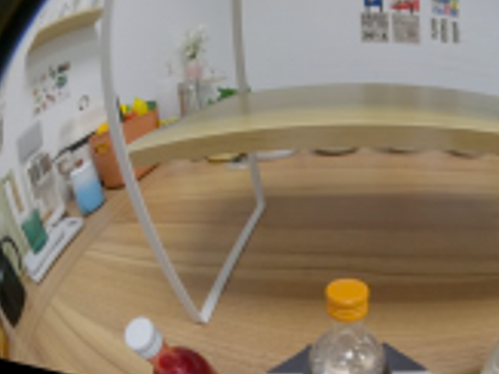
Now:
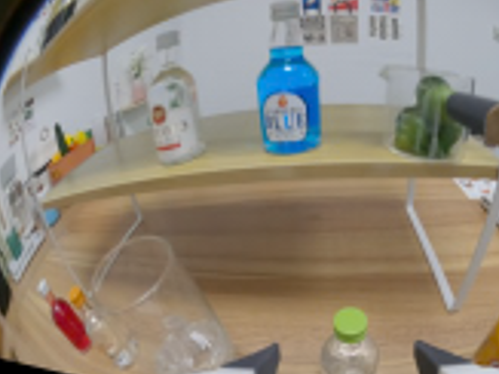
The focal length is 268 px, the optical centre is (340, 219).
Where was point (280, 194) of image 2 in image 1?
[441, 189]
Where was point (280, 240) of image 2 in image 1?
[480, 238]
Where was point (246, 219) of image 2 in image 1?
[425, 213]
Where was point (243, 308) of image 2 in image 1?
[492, 314]
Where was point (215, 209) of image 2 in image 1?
[375, 200]
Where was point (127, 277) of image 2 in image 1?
out of view
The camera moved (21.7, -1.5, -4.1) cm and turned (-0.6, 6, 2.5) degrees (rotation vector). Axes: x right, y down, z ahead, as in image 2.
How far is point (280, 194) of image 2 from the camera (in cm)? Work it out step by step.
Match in image 1: (441, 189)
Lens distortion: too large to triangulate
Depth ≈ 45.1 cm
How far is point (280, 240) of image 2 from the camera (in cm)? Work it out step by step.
Match in image 1: (480, 238)
Lens distortion: too large to triangulate
Depth ≈ 34.7 cm
